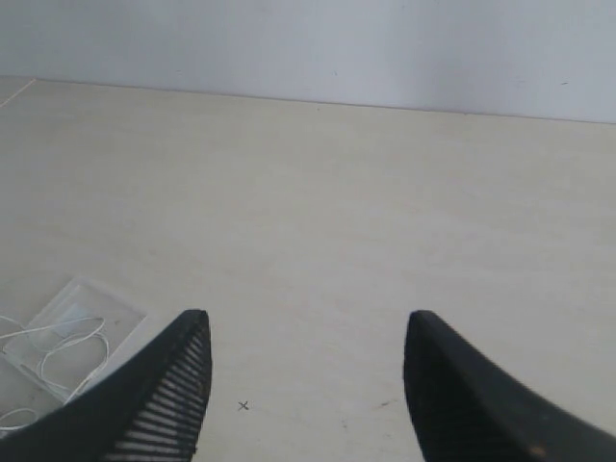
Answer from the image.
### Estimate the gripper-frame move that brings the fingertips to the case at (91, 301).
21.5 centimetres to the left, 18.3 centimetres down and 32.7 centimetres forward

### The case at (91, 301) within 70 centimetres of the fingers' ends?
yes

